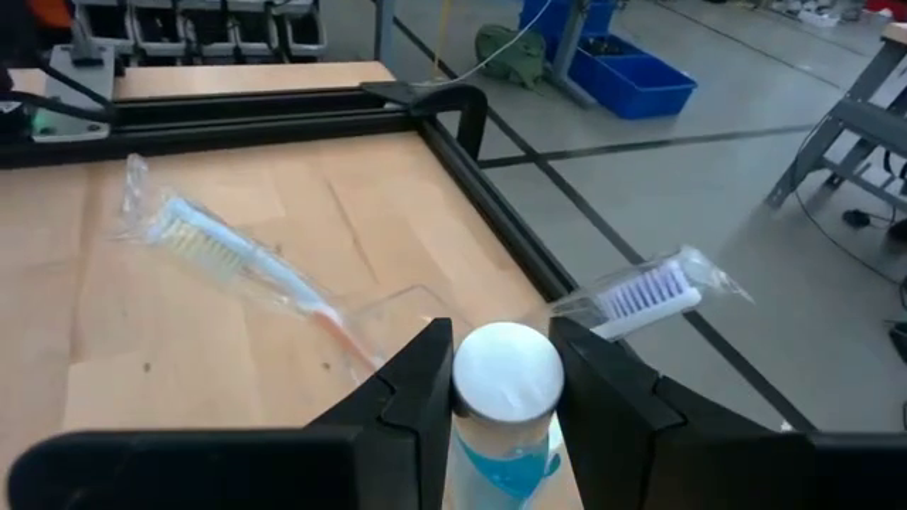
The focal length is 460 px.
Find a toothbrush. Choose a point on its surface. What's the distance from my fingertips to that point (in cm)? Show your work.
Where the fingertips would meet: at (500, 335), depth ≈ 10.9 cm
Toothbrush: at (656, 295), depth ≈ 14.8 cm
Forward = object depth - fingertip depth = 14.8 - 10.9 = 3.9 cm
Right of the fingertips ≈ 5.5 cm
Down from the fingertips ≈ -0.6 cm
Straight-line distance = sqrt(forward^2 + right^2 + down^2) = sqrt(3.9^2 + 5.5^2 + (-0.6)^2) = 6.8 cm
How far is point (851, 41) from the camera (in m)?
4.660
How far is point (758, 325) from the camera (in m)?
1.621
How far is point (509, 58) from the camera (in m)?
2.699
